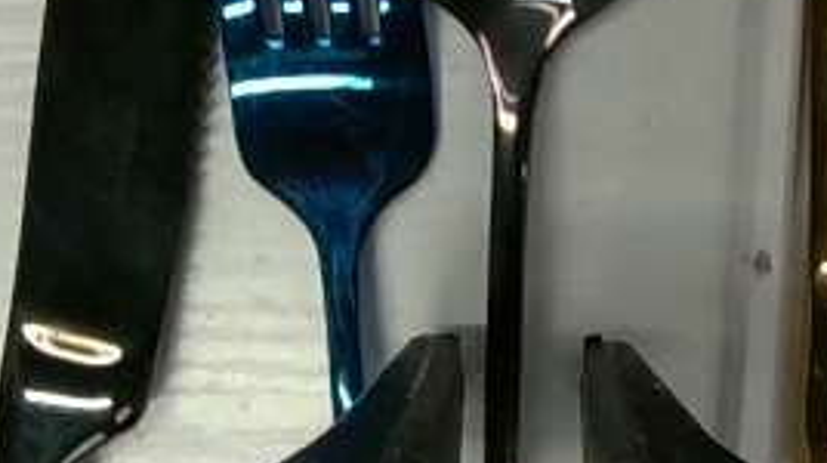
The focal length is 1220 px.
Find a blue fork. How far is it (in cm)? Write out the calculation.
Pixel: (331, 84)
Edges: (228, 73), (425, 40)
Size in pixels = sqrt((425 - 228)**2 + (73 - 40)**2) = 200 px
True size ~ 2.3 cm
Distance = focal length * true size / size in pixels = 1220 * 2.3 / 200 = 14.0 cm
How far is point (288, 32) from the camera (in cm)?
13.7
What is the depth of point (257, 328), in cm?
15.1
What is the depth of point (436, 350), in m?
0.14
